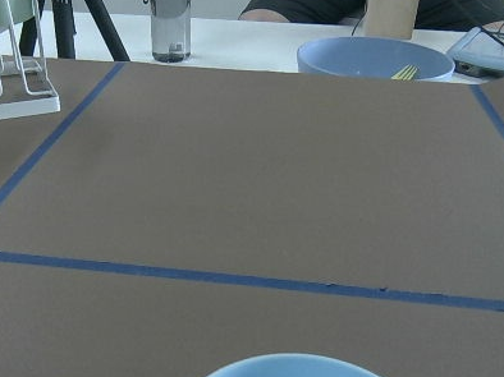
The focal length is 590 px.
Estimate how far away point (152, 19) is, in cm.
101.5
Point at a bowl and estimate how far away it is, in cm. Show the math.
Pixel: (365, 58)
Edges: (297, 53), (453, 61)
Size in pixels = √((453 − 297)² + (61 − 53)²) = 156 px
True size ≈ 19.9 cm
Depth = focal length × true size ÷ size in pixels = 590 × 19.9 ÷ 156 = 75.3 cm
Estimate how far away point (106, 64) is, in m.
0.697
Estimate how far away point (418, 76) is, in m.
0.802
